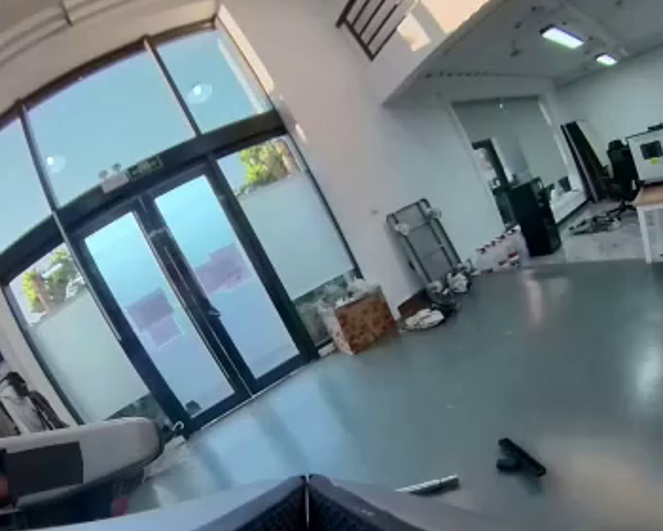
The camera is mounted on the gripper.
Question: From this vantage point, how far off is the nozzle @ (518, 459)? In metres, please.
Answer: 0.84 m

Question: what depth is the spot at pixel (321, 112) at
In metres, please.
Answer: 3.24 m

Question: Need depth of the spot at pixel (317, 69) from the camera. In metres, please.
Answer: 3.30 m

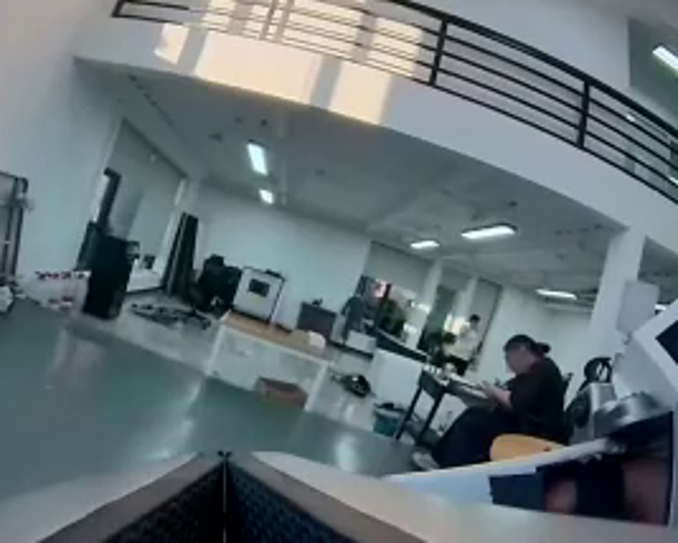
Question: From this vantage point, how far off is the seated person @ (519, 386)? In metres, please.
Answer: 2.45 m

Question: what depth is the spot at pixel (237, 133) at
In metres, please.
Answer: 4.92 m

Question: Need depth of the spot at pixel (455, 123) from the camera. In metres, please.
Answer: 3.15 m

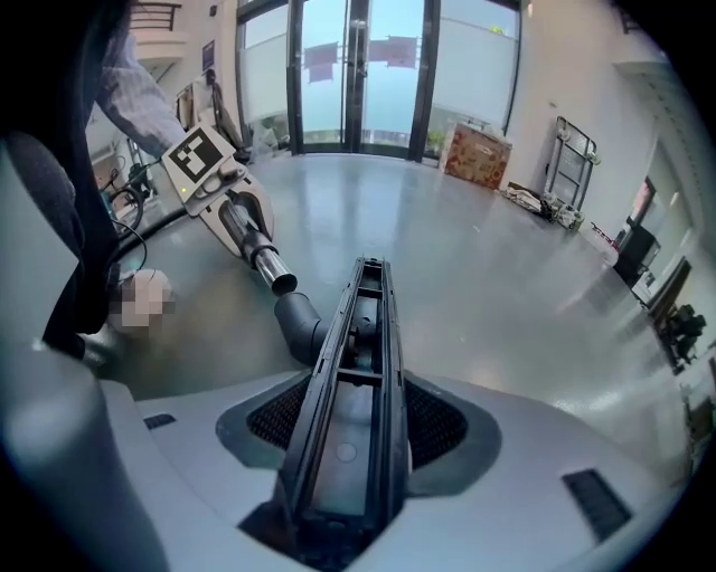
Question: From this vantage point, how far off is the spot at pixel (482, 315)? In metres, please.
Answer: 0.20 m

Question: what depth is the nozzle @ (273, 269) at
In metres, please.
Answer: 0.20 m

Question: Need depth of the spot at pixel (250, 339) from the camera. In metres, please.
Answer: 0.17 m

